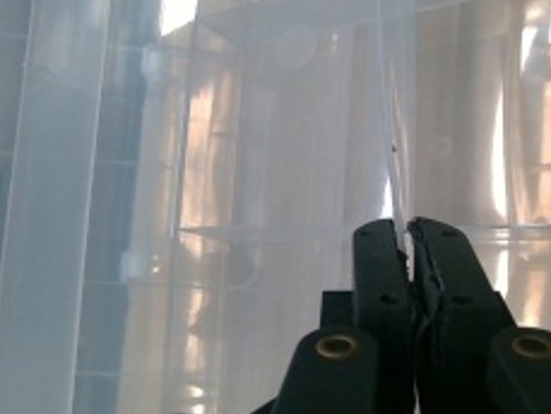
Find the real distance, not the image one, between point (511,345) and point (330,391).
0.027 m.
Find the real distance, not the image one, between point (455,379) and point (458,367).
0.002 m.
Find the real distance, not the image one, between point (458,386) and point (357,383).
0.022 m.
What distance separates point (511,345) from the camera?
0.068 m.
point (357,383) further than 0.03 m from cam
Yes.
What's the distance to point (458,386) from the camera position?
0.076 m.
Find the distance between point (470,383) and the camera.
0.076 m.
